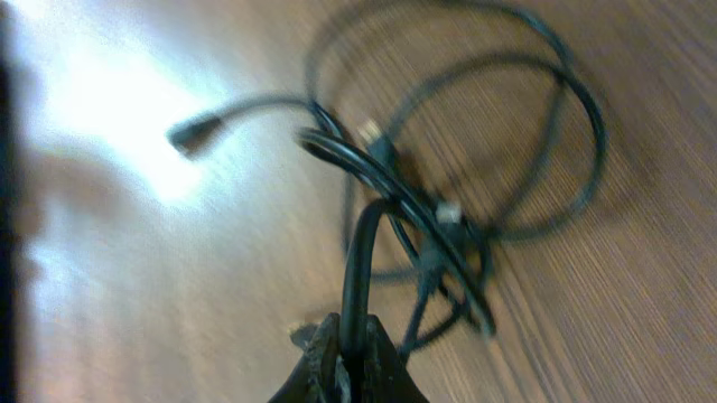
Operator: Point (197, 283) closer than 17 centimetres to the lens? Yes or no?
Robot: no
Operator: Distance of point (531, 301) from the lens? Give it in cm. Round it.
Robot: It's about 20 centimetres away.
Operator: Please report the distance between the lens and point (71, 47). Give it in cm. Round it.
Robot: 36 centimetres, roughly.
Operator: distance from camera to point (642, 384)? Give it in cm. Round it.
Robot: The depth is 17 centimetres.
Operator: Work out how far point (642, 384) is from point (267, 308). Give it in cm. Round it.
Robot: Best guess: 20 centimetres.
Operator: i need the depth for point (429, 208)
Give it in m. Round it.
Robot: About 0.21 metres from the camera.
